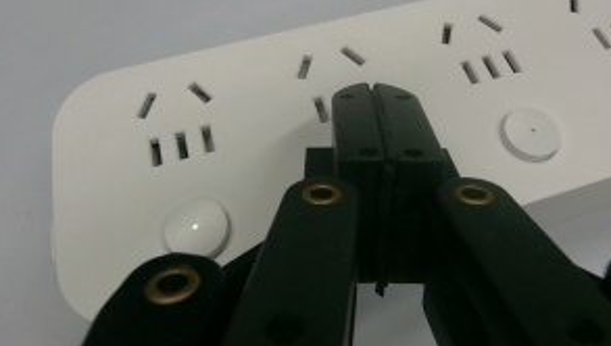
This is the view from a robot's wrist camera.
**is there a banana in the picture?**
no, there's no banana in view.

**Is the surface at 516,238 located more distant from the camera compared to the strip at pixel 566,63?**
Nope

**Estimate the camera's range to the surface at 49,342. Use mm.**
126 millimeters from the camera.

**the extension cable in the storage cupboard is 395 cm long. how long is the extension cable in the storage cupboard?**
it's 395 cm long.

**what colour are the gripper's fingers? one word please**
black

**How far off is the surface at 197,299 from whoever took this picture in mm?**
About 63 millimeters.

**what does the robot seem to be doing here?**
it seems to be reaching its gripper towards a power strip, maybe to press a button or work with a socket.

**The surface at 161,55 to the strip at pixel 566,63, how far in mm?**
About 134 millimeters apart.

